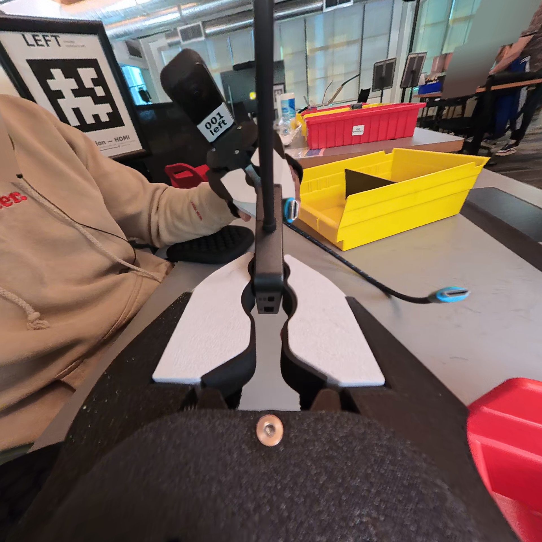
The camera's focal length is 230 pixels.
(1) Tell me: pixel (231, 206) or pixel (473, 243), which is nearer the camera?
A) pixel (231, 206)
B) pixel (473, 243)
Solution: A
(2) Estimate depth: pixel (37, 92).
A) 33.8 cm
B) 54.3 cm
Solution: B
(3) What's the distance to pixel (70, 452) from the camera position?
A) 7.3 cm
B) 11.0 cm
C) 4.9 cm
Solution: C
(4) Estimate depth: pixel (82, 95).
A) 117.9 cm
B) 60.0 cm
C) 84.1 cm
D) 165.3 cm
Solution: B
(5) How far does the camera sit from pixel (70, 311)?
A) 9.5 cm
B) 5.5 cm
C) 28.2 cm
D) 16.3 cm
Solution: C
